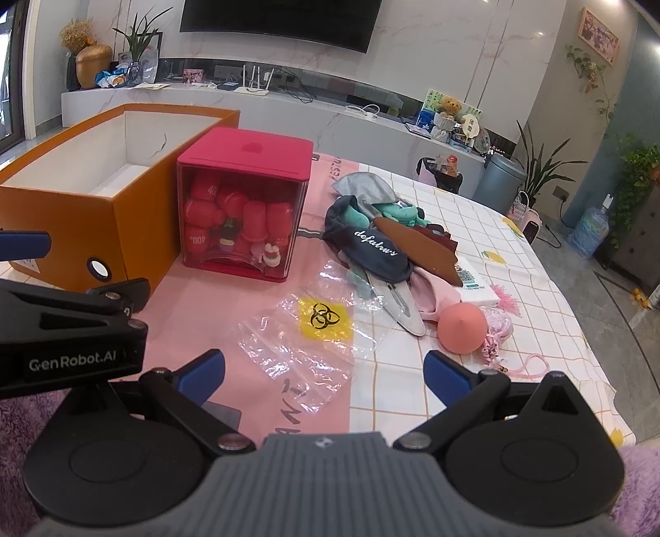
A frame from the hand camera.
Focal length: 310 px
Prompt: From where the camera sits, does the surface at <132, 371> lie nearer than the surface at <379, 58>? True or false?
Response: true

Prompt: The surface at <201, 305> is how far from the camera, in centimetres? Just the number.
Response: 27.5

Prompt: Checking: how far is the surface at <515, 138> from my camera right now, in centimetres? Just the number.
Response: 170.4

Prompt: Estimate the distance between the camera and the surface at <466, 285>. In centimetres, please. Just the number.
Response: 36.4

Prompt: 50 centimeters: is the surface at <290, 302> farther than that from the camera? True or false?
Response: false

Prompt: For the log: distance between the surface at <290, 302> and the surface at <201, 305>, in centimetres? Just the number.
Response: 8.6

